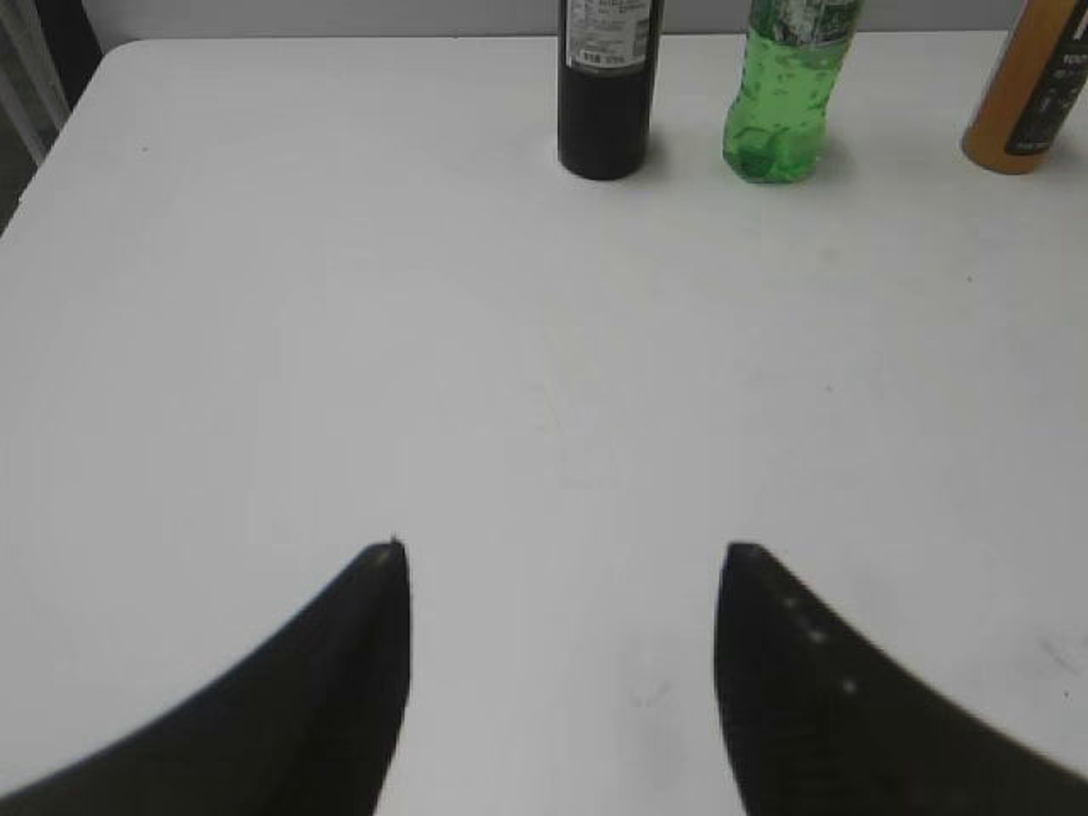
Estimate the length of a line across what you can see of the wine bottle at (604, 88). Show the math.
Actual span ≈ 5.7 cm
Endpoints: (558, 88), (653, 90)
Apparent span = √((653 − 558)² + (90 − 88)²) = 95 px
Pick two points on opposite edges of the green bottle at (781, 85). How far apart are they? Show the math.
Actual span ≈ 5.3 cm
Endpoints: (740, 77), (829, 96)
Apparent span = √((829 − 740)² + (96 − 77)²) = 91 px
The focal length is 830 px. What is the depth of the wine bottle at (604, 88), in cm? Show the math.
Distance from the camera = focal length × actual span ÷ apparent span = 830 × 5.7 ÷ 95 = 49.8 cm
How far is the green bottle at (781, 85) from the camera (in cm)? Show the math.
Distance from the camera = focal length × actual span ÷ apparent span = 830 × 5.3 ÷ 91 = 48.3 cm
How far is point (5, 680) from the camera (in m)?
0.325
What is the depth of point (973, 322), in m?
0.458
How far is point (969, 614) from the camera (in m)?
0.347
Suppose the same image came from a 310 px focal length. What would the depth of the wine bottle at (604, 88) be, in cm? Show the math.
Distance from the camera = focal length × actual span ÷ apparent span = 310 × 5.7 ÷ 95 = 18.6 cm
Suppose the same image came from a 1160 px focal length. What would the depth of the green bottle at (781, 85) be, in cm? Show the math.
Distance from the camera = focal length × actual span ÷ apparent span = 1160 × 5.3 ÷ 91 = 67.6 cm
